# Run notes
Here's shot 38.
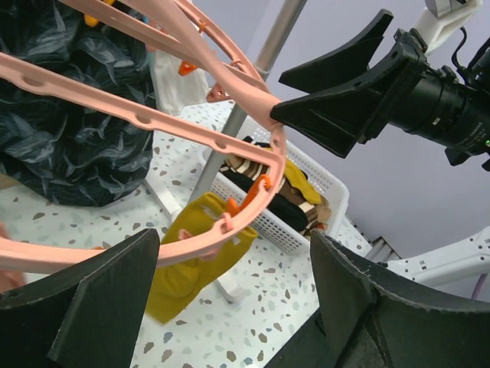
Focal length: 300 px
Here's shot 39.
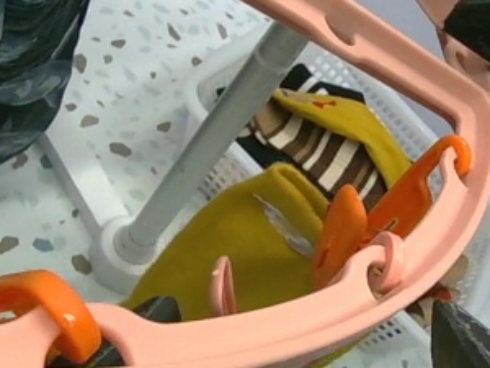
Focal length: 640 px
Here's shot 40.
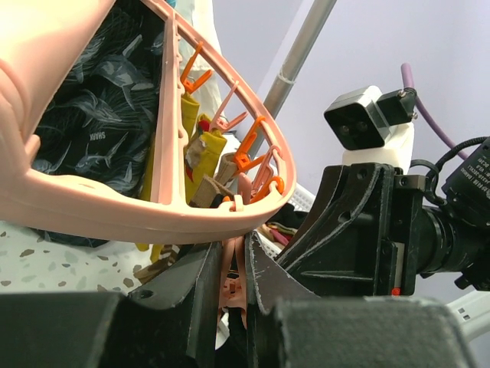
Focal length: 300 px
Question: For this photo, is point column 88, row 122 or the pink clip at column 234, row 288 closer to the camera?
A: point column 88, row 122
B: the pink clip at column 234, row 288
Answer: B

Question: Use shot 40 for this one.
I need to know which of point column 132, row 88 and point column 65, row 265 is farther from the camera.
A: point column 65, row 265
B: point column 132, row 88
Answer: A

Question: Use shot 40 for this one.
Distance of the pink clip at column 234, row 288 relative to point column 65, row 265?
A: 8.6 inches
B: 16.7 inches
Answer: B

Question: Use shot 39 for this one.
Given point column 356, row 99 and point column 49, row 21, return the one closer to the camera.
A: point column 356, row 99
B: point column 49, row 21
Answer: B

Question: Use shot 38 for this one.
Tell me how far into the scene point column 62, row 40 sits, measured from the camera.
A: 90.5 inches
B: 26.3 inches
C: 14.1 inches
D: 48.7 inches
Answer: C

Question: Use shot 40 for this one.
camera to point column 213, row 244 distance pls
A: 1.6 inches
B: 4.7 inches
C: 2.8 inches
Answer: B

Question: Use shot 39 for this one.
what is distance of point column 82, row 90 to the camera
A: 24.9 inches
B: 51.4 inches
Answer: A

